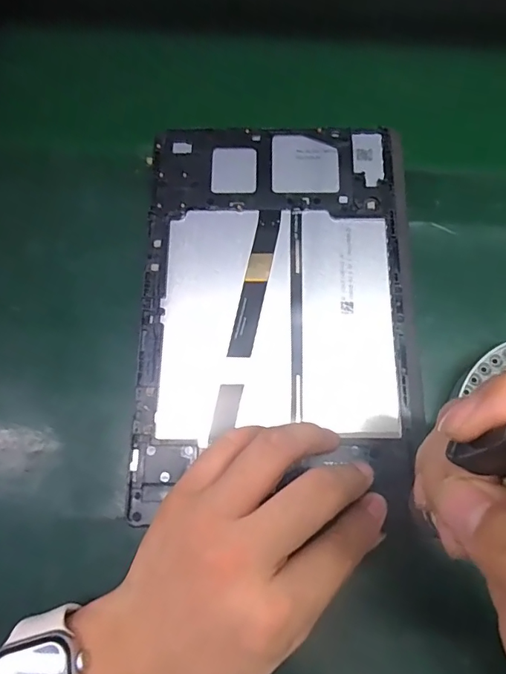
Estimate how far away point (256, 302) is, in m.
0.275
